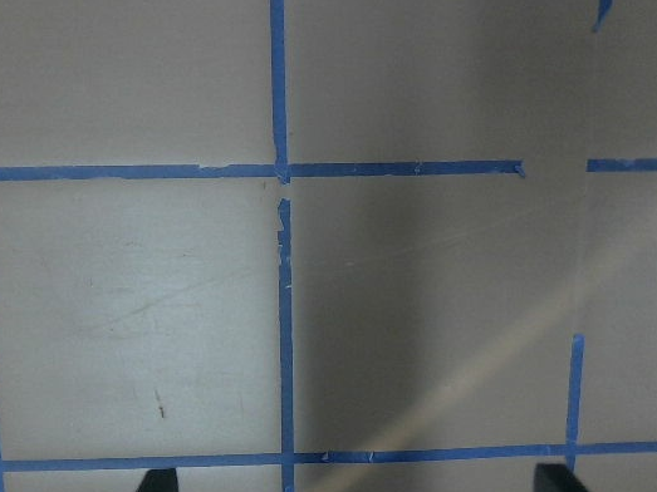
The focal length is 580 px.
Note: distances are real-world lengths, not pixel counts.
The estimated distance from point (609, 68) to point (390, 92) is 16.7 cm.
Measured point to point, point (501, 222) and point (337, 289) are 13.9 cm apart.
The z-distance from the camera to point (337, 289) is 46.1 cm.
In camera coordinates, point (501, 222) has a depth of 46.1 cm.
